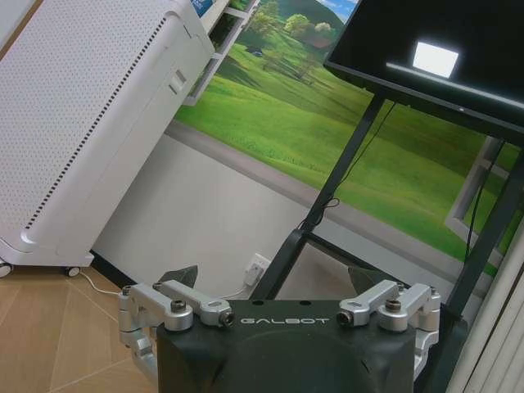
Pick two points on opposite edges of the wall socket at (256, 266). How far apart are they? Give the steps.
Physical span ≈ 12.6 cm
Edge pixels: (246, 284), (263, 256)
Span in the image = √((263 − 246)² + (284 − 256)²) = 33 px
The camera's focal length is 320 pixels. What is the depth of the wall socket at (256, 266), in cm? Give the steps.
Depth = focal length × physical span ÷ span in the image = 320 × 12.6 ÷ 33 = 122.2 cm
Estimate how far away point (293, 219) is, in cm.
128.4
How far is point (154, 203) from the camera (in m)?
1.436
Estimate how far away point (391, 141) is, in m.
1.266
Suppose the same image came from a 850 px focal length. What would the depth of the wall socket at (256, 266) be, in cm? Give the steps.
Depth = focal length × physical span ÷ span in the image = 850 × 12.6 ÷ 33 = 324.5 cm
